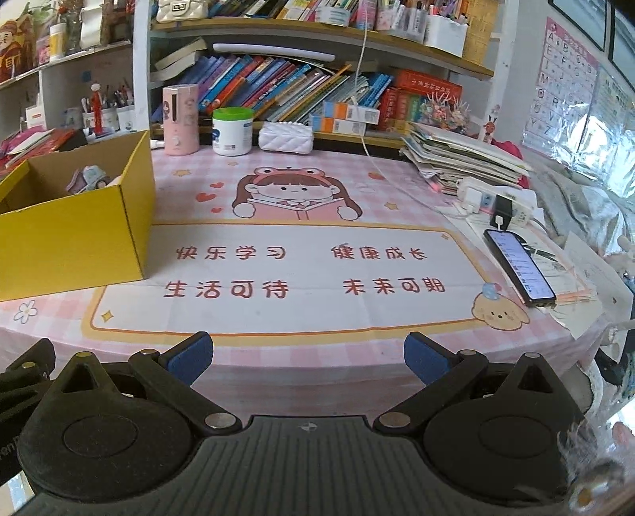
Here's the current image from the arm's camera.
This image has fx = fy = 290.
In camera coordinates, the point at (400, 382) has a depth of twenty-six centimetres.
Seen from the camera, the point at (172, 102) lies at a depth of fifty-two centimetres.
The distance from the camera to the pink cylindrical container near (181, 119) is fifty-six centimetres.
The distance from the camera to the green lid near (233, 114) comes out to fifty-six centimetres.
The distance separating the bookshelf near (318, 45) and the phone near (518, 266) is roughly seventy-three centimetres.
